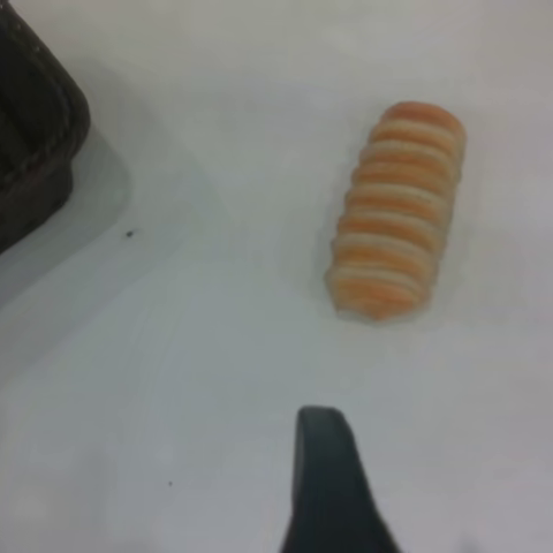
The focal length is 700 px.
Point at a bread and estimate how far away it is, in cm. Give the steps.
Pixel: (394, 206)
Edge pixels: (367, 319), (428, 104)
Apparent size = √((428 − 367)² + (319 − 104)²) = 223 px
True size ≈ 14.4 cm
Distance from the camera = focal length × true size ÷ apparent size = 700 × 14.4 ÷ 223 = 45.2 cm
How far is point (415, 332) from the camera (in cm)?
43.1
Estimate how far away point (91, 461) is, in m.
0.436
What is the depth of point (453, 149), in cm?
43.6
